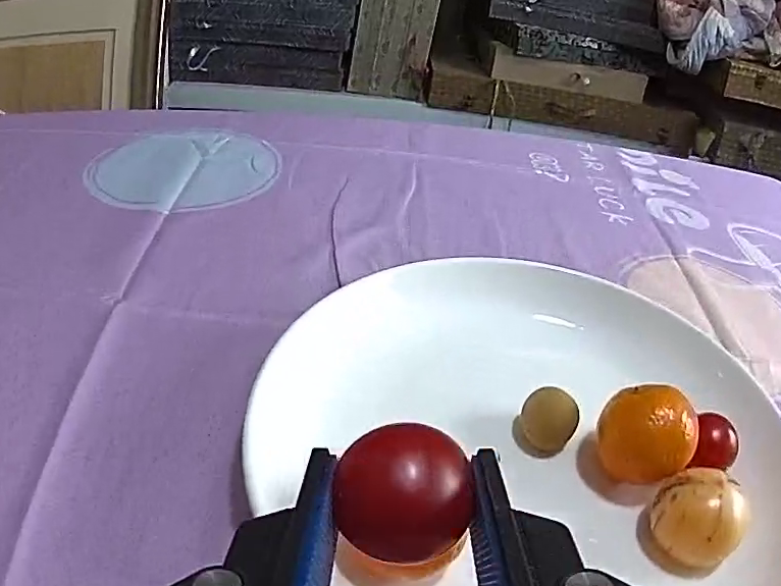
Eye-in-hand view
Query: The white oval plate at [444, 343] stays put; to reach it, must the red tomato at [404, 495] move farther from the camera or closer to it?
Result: farther
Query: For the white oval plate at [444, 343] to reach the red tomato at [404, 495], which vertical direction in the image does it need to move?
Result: down
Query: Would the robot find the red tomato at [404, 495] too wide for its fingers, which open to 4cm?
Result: no
